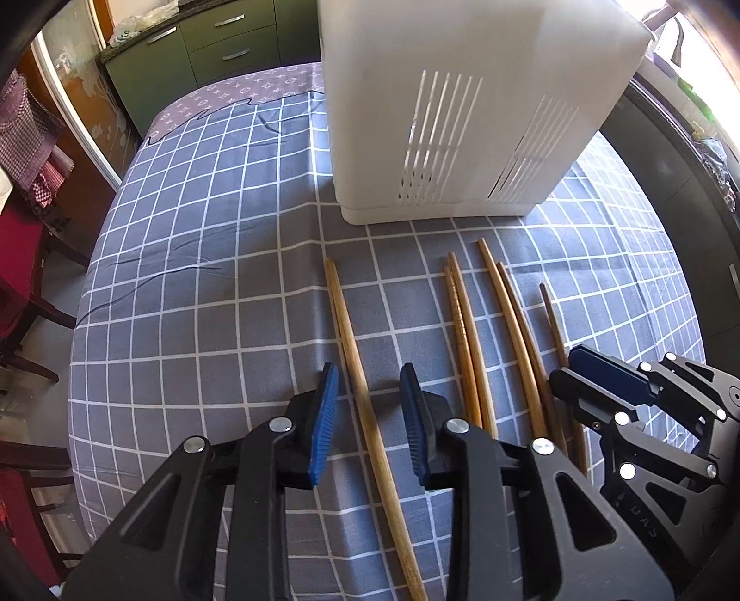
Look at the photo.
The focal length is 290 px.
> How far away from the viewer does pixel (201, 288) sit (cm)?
About 14.2cm.
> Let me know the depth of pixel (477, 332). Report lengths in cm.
About 13.9cm.
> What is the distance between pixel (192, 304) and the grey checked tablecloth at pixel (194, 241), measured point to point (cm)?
About 4.4cm.
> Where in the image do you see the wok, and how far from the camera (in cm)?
I can't see the wok here.
